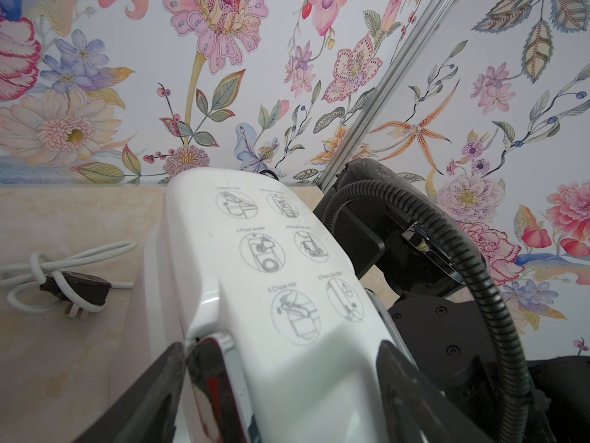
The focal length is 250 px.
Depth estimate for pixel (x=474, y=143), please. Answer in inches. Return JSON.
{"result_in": 22.9}

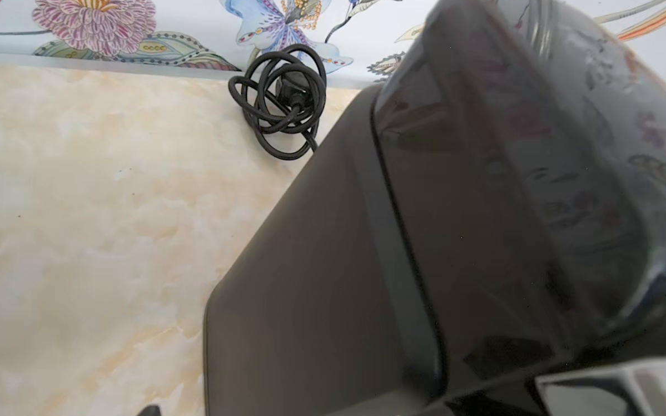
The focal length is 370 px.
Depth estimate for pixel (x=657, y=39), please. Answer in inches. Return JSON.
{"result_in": 16.6}

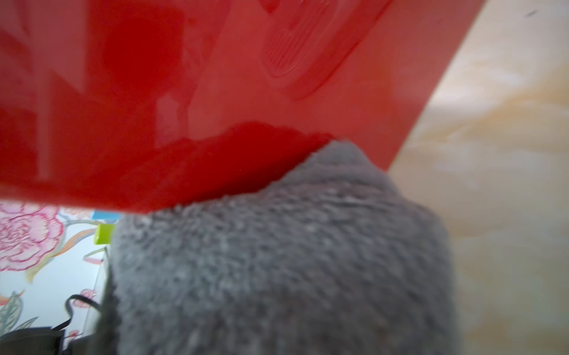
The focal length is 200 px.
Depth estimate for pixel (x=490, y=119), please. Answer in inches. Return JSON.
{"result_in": 3.3}

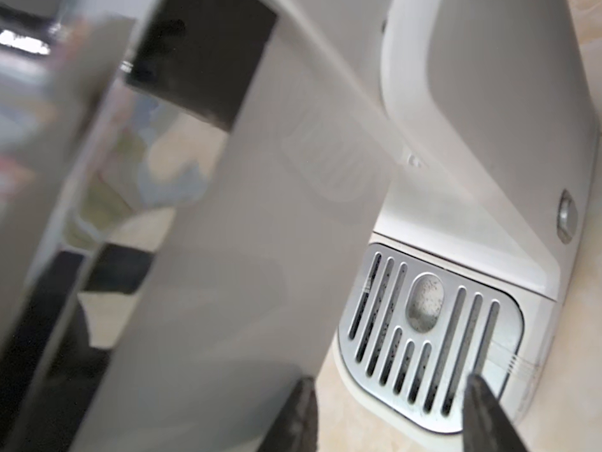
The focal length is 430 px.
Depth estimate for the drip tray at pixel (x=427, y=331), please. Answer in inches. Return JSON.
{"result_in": 8.7}

